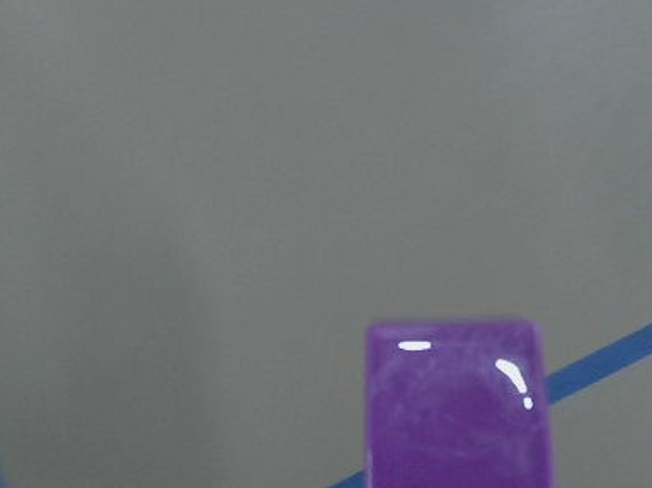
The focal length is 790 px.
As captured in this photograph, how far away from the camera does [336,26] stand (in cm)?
32.4

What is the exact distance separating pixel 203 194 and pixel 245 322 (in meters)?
0.053

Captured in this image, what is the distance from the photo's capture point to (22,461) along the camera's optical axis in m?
0.306

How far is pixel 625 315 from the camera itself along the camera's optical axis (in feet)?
0.947

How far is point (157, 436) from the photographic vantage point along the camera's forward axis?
11.88 inches

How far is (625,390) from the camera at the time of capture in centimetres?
28.4

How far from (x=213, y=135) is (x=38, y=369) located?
112 millimetres

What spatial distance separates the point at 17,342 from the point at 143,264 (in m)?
0.056

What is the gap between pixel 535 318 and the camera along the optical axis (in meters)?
0.293

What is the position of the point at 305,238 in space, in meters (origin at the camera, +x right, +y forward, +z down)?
(-0.008, 0.309, -0.002)

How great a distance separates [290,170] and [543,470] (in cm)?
20.1

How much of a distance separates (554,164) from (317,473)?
148mm

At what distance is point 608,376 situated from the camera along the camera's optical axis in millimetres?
285

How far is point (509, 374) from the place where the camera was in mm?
137

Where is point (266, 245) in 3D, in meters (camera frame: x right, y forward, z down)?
(-0.023, 0.310, 0.001)

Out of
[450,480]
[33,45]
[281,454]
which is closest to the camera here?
[450,480]

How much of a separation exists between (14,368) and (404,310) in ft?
0.492

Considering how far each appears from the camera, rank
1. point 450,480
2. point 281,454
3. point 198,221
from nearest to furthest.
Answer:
point 450,480
point 281,454
point 198,221

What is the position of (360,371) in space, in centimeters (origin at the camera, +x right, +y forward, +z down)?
(1.3, 29.7, 4.8)

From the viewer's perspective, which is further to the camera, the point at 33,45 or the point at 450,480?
the point at 33,45

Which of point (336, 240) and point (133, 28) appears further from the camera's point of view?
point (133, 28)

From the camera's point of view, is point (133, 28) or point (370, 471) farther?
point (133, 28)

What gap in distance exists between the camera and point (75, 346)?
1.024 feet
